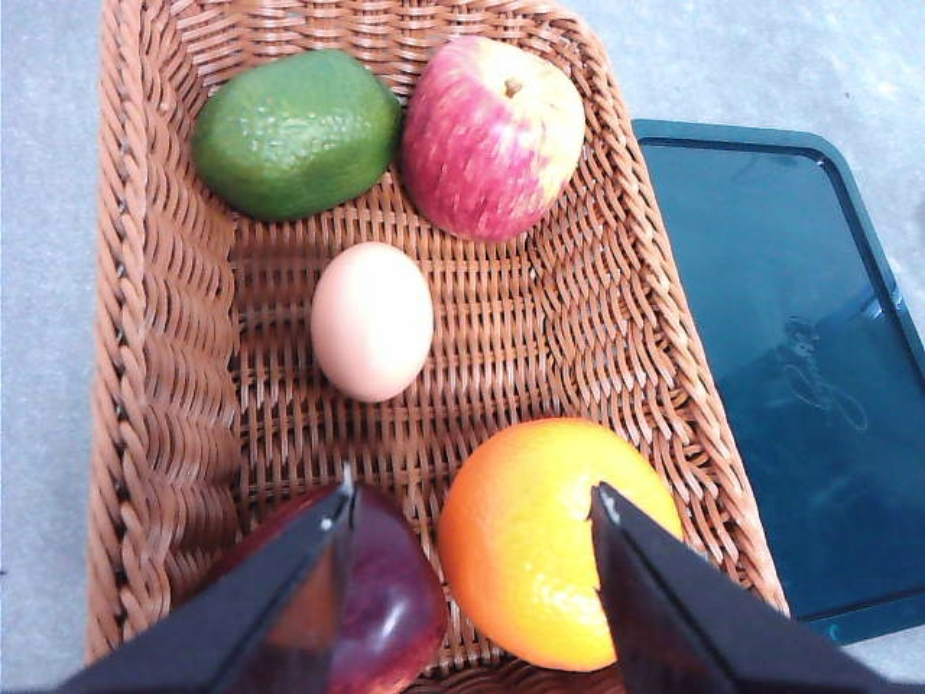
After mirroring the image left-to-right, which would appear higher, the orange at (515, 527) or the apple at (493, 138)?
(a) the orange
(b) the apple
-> (b) the apple
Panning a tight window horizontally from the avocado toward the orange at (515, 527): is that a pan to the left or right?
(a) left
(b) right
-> (b) right
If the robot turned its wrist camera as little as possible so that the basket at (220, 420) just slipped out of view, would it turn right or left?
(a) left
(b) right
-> (b) right
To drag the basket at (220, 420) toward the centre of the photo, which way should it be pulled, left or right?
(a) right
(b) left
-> (a) right
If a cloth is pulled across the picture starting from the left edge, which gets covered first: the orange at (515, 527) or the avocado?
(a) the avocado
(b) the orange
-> (a) the avocado
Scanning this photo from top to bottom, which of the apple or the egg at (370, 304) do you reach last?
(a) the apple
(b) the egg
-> (b) the egg
